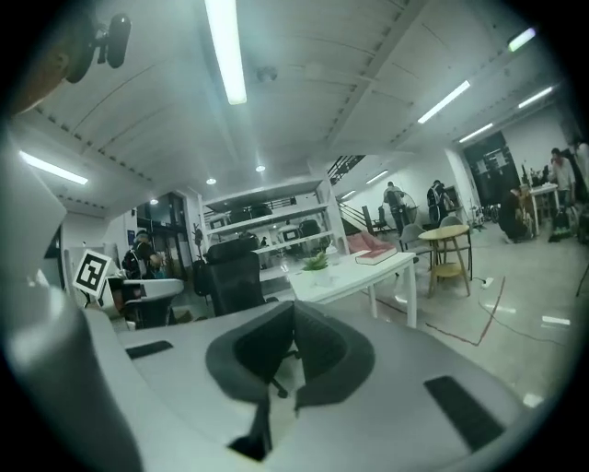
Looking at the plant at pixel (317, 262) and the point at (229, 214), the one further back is the point at (229, 214).
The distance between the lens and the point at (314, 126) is 2.14 meters.
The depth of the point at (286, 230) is 2.03 meters.
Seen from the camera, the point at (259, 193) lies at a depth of 2.01 meters.
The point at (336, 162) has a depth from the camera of 5.82 meters.
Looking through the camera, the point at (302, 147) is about 2.58 meters away.
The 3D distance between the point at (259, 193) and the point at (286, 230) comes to 0.70 meters.
